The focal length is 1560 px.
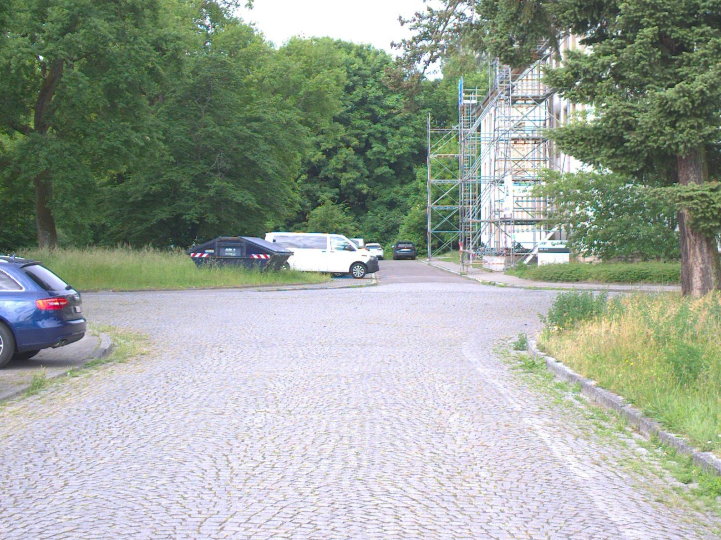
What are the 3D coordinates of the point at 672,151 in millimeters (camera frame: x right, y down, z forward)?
(5350, -2027, 26691)

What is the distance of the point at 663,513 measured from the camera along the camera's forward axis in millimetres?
9511

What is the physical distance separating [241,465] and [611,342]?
10753mm

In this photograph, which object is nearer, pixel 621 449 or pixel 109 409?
pixel 621 449

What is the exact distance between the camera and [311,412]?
47.4 ft

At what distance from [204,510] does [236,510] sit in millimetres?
188

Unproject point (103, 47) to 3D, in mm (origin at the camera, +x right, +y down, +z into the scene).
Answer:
(-11170, -9605, 67810)

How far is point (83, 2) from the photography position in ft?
223

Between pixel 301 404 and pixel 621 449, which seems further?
pixel 301 404

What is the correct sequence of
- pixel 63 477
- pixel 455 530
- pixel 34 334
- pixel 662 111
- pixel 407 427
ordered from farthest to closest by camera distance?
pixel 662 111
pixel 34 334
pixel 407 427
pixel 63 477
pixel 455 530

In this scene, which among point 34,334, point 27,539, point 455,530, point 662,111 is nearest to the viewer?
point 27,539

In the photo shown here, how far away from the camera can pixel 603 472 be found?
11.0 meters

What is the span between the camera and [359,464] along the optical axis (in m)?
10.9

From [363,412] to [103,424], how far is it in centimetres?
244

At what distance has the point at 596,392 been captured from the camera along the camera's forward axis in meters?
16.6

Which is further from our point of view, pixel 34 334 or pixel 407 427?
pixel 34 334

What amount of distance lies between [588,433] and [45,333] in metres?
8.77

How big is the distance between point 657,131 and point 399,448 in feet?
51.5

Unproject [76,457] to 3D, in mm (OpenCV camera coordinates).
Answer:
(-2008, 1324, 11067)

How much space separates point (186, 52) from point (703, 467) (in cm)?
6054

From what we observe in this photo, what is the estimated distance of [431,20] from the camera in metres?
31.5

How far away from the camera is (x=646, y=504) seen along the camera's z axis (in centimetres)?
974

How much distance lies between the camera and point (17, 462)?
35.9ft
